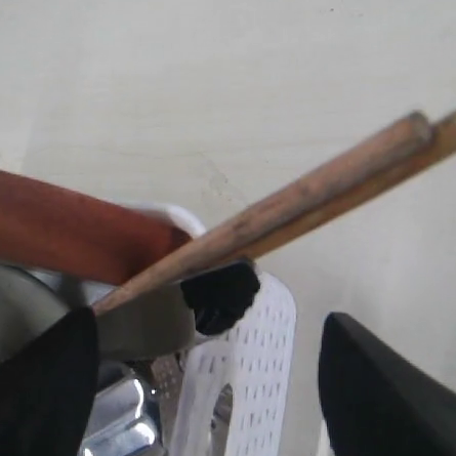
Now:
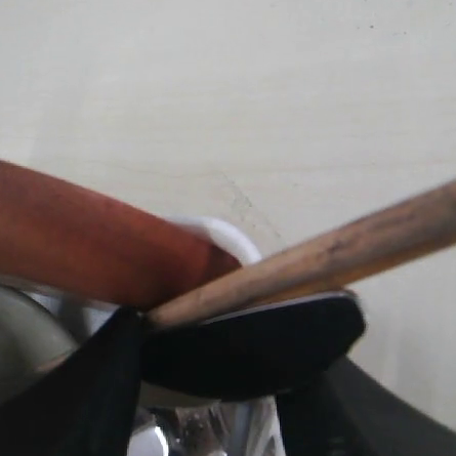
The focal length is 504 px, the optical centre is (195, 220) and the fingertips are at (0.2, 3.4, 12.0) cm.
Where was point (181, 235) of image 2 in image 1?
[145, 221]
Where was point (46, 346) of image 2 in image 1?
[45, 318]
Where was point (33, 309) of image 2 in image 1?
[34, 286]
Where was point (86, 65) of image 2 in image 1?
[76, 57]
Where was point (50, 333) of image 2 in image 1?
[49, 306]
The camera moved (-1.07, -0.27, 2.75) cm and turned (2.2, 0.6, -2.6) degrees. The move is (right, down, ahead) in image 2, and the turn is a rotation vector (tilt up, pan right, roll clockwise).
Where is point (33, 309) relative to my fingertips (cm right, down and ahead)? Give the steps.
Same point in image 1: (34, 286)
Lens distortion: small, but there's too little parallax to triangulate reliably
Depth by eye ~ 20.8 cm
Right of the camera = (x - centre x) * depth / focal length = (33 - 195) * 20.8 / 504 = -6.7 cm
Down from the camera = (y - centre y) * depth / focal length = (309 - 220) * 20.8 / 504 = 3.7 cm
Offset = (right, down, depth) - fingertips = (-6.7, 3.7, 20.8) - (0.2, 3.4, 12.0) = (-6.9, 0.3, 8.8) cm
Would the fingertips close on that exact spot? no
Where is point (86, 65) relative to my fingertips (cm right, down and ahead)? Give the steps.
Same point in image 1: (76, 57)
Lens distortion: small
With the camera's turn undone = (76, 57) rotated by (-2.2, -0.6, 2.6) degrees = (79, 72)
Parallax in x = 79 - 86 = -7 px, too small to triangulate
Depth by eye ~ 29.4 cm
Right of the camera = (x - centre x) * depth / focal length = (86 - 195) * 29.4 / 504 = -6.4 cm
Down from the camera = (y - centre y) * depth / focal length = (65 - 220) * 29.4 / 504 = -9.0 cm
Offset = (right, down, depth) - fingertips = (-6.4, -9.0, 29.4) - (0.2, 3.4, 12.0) = (-6.6, -12.4, 17.4) cm
Would the fingertips close on that exact spot? no
